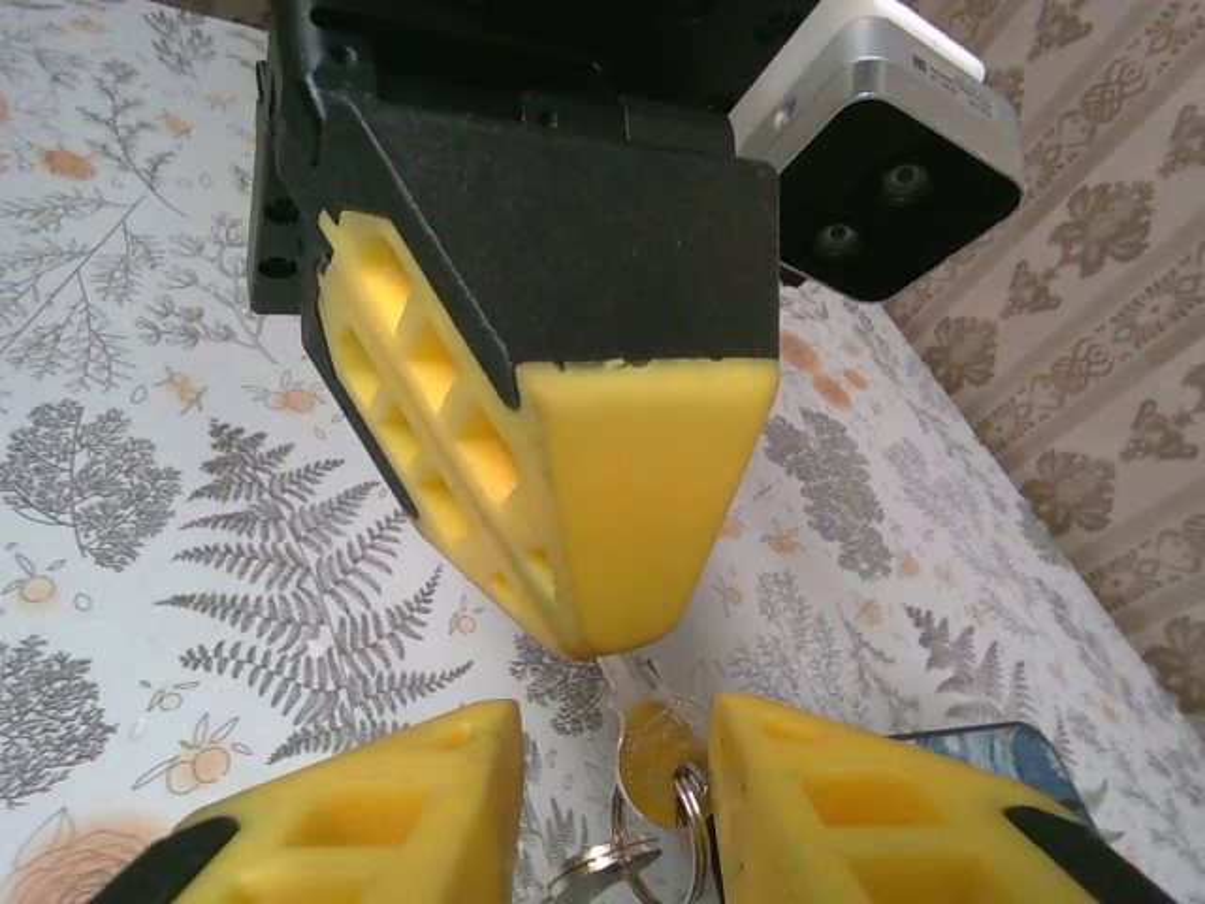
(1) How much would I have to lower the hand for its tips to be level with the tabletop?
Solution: 7.3 inches.
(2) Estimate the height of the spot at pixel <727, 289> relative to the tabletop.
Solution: 8.8 inches.
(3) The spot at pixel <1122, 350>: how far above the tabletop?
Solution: 4.4 inches.
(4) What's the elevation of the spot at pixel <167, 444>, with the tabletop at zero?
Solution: 0.0 inches.
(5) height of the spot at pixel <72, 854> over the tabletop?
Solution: 0.0 inches.
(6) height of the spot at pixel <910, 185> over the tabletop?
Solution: 9.0 inches.
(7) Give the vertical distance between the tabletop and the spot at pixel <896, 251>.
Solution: 8.5 inches.
